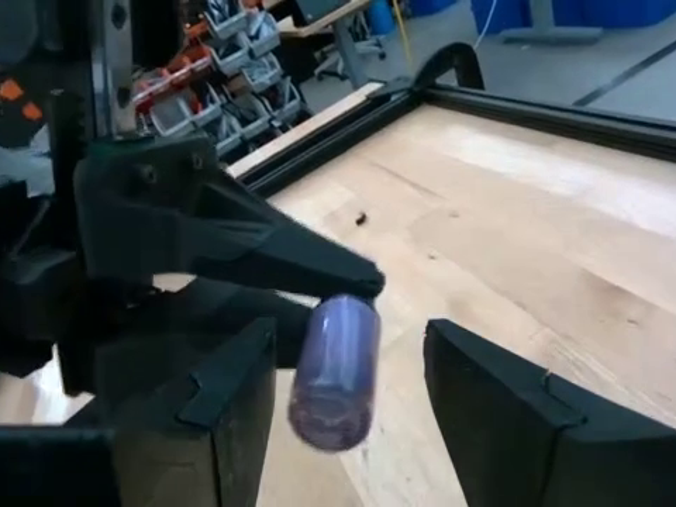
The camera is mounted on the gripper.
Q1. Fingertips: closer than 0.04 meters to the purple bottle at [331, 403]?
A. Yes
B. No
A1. A

